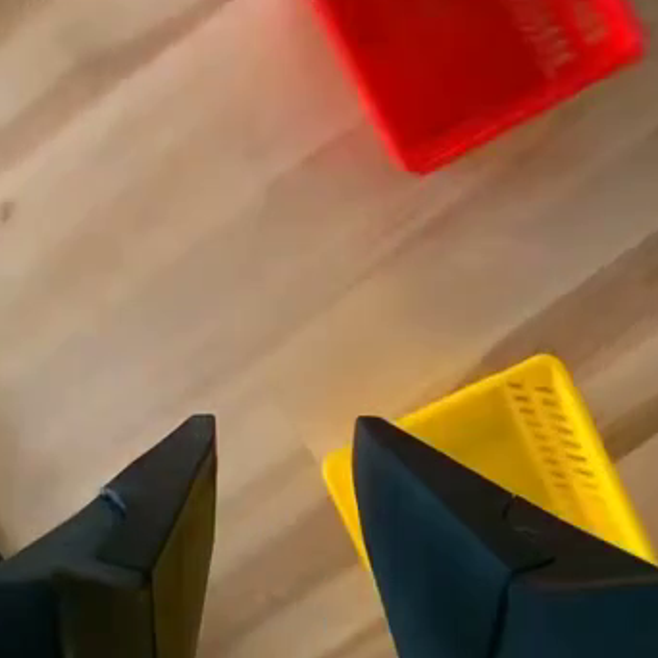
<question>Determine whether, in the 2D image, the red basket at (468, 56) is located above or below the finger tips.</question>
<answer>The red basket at (468, 56) appears above the finger tips in the 2D image.</answer>
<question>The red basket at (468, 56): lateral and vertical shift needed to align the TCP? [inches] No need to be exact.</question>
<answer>The move is 4 in to the right and 3 in up.</answer>
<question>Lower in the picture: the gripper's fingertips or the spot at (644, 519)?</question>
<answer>In the picture, the spot at (644, 519) appears lower than the gripper's fingertips.</answer>
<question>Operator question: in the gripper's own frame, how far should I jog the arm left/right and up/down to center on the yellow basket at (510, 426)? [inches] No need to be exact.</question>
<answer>To center the yellow basket at (510, 426) on the tool axis, the gripper moves 5 in to the right and 4 in down.</answer>
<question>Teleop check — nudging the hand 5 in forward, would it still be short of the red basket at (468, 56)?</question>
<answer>yes</answer>
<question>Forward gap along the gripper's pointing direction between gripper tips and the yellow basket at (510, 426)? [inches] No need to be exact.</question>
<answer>Roughly 8 in.</answer>
